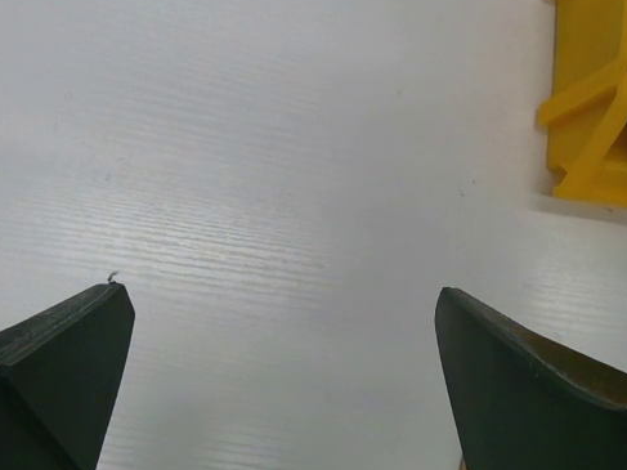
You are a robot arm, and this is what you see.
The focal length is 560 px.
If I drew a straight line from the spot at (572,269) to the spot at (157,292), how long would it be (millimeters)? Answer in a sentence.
The straight-line distance between the spot at (572,269) and the spot at (157,292) is 242mm.
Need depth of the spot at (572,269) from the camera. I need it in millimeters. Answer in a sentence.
The range from the camera to the spot at (572,269) is 339mm.
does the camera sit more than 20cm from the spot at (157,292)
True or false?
True.
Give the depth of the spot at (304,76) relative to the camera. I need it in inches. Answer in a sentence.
From the lens, the spot at (304,76) is about 12.7in away.
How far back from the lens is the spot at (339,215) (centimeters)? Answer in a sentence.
The distance from the camera to the spot at (339,215) is 31.3cm.
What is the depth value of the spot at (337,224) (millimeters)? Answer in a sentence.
Relative to the camera, the spot at (337,224) sits at a depth of 312mm.
